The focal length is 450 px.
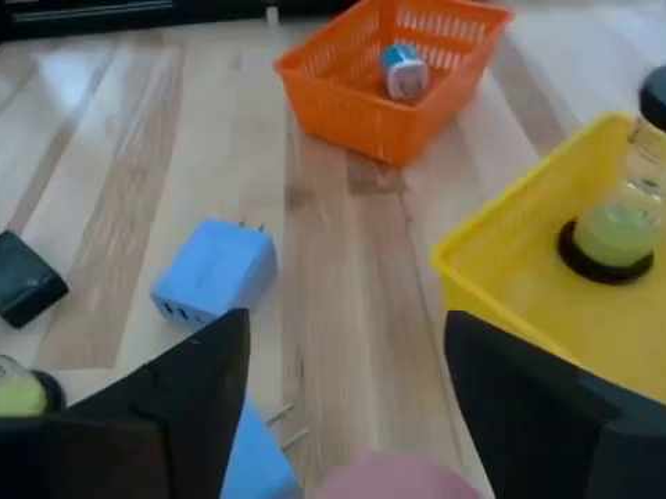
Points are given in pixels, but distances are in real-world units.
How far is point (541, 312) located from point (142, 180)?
0.889 ft

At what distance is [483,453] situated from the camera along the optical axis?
0.089 m

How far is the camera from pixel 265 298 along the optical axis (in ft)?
0.817

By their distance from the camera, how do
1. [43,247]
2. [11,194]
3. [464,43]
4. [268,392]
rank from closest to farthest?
[268,392] → [43,247] → [11,194] → [464,43]

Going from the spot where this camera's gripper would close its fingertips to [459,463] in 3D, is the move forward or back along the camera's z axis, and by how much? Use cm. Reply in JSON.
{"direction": "forward", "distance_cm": 8.3}

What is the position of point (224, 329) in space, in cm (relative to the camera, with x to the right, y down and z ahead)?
(-2.2, 1.6, 9.1)

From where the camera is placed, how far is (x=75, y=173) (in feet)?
1.070

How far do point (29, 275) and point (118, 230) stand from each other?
0.195 feet

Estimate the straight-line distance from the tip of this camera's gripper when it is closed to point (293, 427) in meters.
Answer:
0.115

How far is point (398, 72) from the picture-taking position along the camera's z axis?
347 millimetres

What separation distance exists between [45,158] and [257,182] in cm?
17.7

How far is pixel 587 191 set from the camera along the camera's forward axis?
26.5 cm

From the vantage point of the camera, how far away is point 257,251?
236mm

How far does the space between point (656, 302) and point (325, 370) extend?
0.566 ft

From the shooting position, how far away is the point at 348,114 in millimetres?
296

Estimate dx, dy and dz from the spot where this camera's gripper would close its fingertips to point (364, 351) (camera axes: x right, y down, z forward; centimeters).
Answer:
(1.2, 3.2, 11.8)

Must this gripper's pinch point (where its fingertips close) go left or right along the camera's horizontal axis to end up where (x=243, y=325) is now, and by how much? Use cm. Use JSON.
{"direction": "left", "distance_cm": 2.3}

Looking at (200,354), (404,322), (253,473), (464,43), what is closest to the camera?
(200,354)

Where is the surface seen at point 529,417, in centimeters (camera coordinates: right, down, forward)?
(3.2, 2.7, 7.4)

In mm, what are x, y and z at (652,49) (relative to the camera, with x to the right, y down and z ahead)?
(277, -174, 407)

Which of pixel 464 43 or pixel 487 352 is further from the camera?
pixel 464 43

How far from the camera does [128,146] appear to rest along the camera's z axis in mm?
346

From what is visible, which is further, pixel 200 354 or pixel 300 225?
pixel 300 225

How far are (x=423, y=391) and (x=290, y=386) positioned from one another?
0.207ft

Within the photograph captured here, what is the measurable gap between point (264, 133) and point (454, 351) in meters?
0.285

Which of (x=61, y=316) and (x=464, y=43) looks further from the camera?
(x=464, y=43)

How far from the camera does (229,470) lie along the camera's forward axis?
0.167 metres
